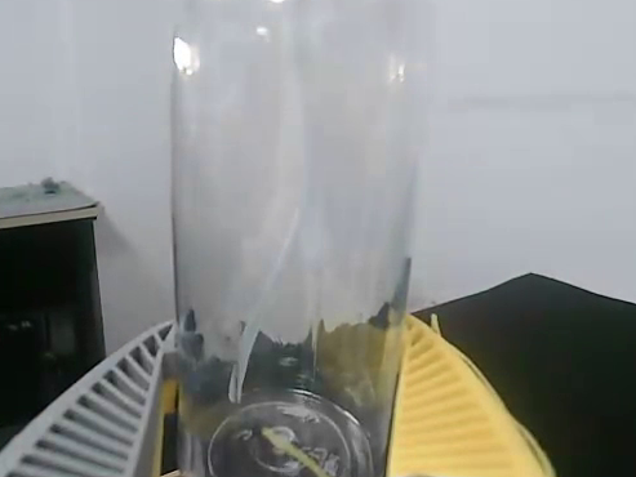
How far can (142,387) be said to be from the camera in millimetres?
118

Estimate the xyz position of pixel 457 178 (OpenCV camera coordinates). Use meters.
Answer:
(0.187, -0.081, 0.809)

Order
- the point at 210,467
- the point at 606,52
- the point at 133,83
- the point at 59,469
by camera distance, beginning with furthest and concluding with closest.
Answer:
the point at 133,83
the point at 606,52
the point at 210,467
the point at 59,469

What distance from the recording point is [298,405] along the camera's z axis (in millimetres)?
131

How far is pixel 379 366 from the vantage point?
0.438 ft

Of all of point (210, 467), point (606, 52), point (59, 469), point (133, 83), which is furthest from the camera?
point (133, 83)

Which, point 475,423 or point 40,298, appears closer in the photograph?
point 475,423

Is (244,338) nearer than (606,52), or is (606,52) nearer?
(244,338)

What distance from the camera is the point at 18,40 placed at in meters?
1.384

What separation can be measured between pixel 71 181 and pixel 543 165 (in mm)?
1191

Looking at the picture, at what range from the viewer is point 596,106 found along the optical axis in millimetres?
689

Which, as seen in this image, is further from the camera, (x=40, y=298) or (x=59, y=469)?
(x=40, y=298)

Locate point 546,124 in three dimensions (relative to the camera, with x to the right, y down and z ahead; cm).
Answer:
(27.2, -13.7, 72.6)

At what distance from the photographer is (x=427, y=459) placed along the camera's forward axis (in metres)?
0.102

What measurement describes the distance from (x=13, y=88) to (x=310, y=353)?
155.1 centimetres

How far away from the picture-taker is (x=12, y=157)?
4.801ft

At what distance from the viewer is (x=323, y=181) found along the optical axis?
0.125 m

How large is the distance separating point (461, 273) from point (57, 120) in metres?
1.119

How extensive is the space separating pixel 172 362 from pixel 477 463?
6.7cm

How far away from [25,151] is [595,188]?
52.31 inches

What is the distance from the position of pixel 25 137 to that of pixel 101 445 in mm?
1558

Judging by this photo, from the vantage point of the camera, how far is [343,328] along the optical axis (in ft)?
0.429

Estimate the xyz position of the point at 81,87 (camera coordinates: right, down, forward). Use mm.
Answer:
(-591, -380, 1413)
